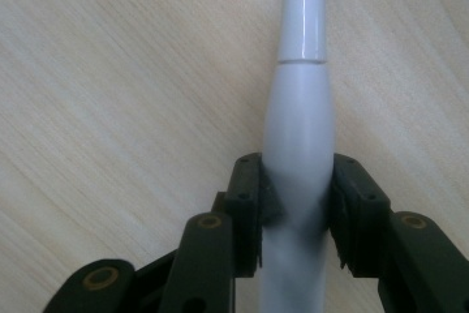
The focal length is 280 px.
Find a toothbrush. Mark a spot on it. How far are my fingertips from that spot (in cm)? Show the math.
Where the fingertips would meet: at (290, 178), depth ≈ 11.2 cm
Toothbrush: at (300, 127), depth ≈ 8.4 cm
Ahead = object depth − fingertip depth = 8.4 − 11.2 = -2.8 cm
Right of the fingertips ≈ 0.1 cm
Down from the fingertips ≈ -1.7 cm
Total distance = √(ahead² + right² + down²) = √((-2.8)² + 0.1² + (-1.7)²) = 3.3 cm
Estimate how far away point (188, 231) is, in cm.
6.7
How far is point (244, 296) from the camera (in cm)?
11.8
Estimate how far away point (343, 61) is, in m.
0.108
